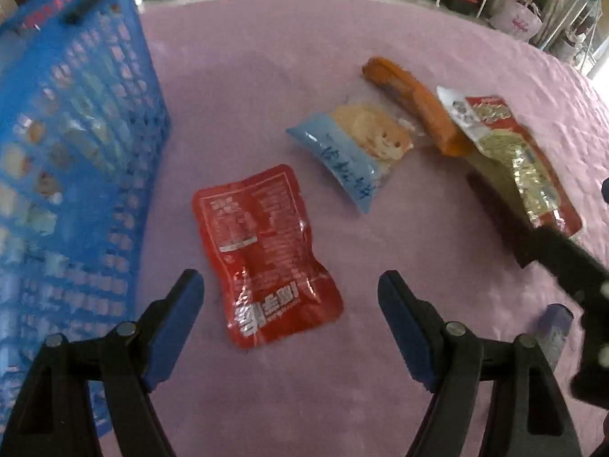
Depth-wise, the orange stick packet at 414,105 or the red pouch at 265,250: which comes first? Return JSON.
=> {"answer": "red pouch"}
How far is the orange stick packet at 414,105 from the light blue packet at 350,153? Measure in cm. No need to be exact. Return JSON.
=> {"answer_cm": 7}
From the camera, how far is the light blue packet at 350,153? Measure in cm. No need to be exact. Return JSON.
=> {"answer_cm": 14}
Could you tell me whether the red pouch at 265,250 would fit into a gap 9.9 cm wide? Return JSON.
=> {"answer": true}
